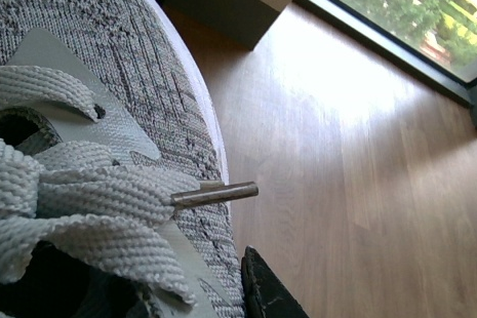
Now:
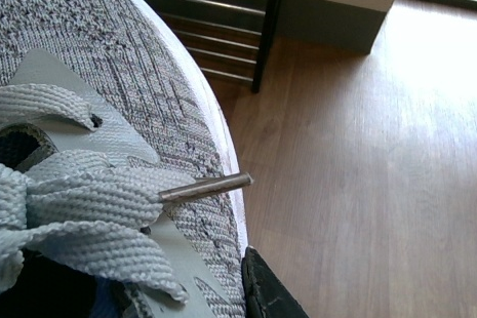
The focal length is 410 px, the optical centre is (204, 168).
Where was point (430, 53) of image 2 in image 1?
[305, 64]
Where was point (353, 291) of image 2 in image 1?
out of view
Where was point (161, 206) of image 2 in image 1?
moved
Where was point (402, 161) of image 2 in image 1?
[270, 176]
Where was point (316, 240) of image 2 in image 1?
hidden
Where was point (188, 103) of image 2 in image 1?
moved
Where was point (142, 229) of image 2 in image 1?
moved
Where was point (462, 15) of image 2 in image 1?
[333, 33]
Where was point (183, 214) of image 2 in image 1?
moved
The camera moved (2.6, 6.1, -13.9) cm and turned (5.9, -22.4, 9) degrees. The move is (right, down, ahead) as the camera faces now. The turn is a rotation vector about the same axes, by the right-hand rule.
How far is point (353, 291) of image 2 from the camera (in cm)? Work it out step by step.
Same point in image 1: out of view, so can't triangulate
Estimated depth ≈ 63.8 cm
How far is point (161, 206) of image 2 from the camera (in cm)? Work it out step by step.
Same point in image 1: it moved, so can't triangulate
Estimated depth ≈ 7.4 cm
